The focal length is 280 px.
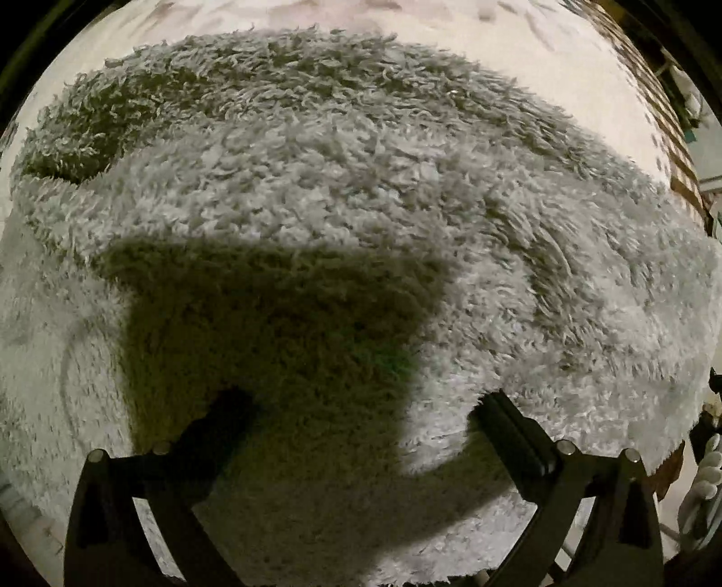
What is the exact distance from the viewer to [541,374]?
0.098 metres

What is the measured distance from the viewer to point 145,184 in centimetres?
7.7
